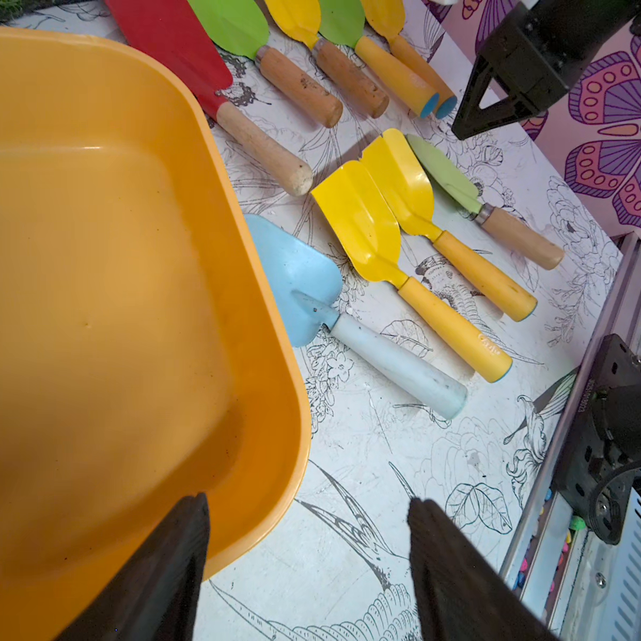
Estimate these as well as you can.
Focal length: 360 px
[request] Align with the shovel located at (353, 205): left or right?
[reply] Confirmed: right.
[request] Please estimate how far the shovel located at (353, 205) lies ahead of the gripper tips along its pointing axis. Answer in millimeters.
[reply] It's 224 mm.
